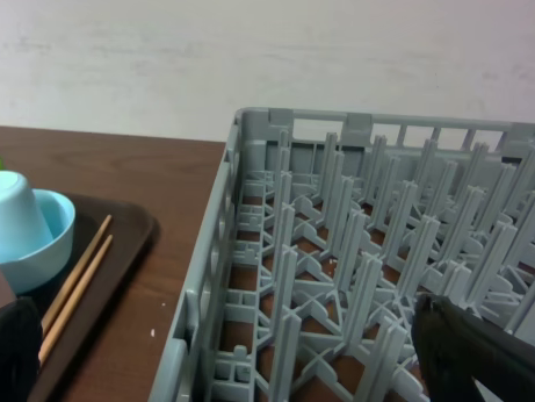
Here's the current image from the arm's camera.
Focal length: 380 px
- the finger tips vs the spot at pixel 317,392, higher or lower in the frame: higher
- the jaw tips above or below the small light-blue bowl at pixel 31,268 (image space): below
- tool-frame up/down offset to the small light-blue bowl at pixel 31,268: down: 0.107 metres
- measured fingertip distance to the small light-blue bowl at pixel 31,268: 0.249 metres
